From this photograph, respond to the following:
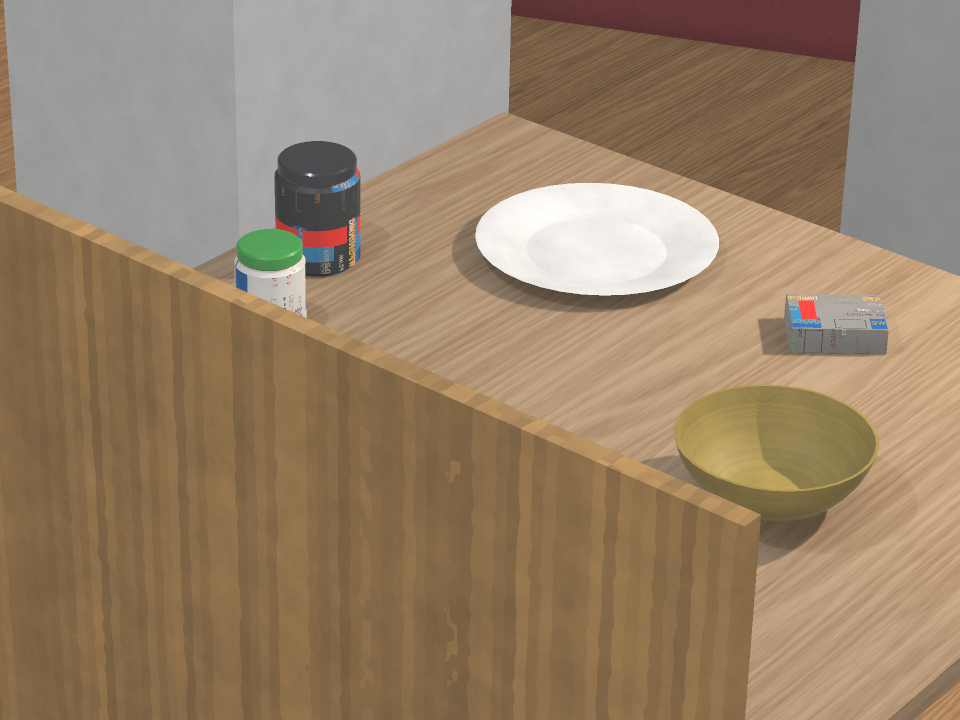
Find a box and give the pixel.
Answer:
[836, 324]

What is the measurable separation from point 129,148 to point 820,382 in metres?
1.426

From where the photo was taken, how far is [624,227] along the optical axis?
304.6 cm

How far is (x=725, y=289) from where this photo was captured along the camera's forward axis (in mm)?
2939

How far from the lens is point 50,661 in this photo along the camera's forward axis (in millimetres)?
2612

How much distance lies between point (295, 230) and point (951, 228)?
1.492 metres

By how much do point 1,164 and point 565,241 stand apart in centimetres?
141.1

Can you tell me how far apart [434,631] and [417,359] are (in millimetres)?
598

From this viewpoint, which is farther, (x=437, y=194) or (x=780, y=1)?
(x=780, y=1)

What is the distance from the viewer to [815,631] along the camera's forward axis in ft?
7.933

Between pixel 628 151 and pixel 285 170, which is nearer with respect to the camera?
pixel 285 170

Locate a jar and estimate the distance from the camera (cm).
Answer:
(320, 204), 290.0 cm

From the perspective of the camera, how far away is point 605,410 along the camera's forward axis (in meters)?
2.726

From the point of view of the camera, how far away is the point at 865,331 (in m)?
2.815

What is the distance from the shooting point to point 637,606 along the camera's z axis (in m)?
2.086

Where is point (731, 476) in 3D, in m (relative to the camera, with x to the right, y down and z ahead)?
(0.229, 0.106, 2.618)

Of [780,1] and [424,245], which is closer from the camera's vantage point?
[424,245]

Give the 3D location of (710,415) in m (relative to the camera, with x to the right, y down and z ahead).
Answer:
(0.211, 0.051, 2.631)

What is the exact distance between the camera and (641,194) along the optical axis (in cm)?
308.6
